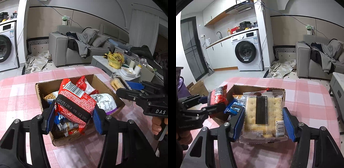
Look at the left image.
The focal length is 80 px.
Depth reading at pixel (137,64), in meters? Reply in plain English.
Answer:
About 1.4 m from the camera.
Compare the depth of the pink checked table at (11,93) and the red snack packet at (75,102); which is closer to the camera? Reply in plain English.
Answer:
Should be the red snack packet.
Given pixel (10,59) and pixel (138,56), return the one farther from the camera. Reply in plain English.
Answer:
It's pixel (138,56).
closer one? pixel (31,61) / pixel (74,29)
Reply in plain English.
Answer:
Closer: pixel (31,61)
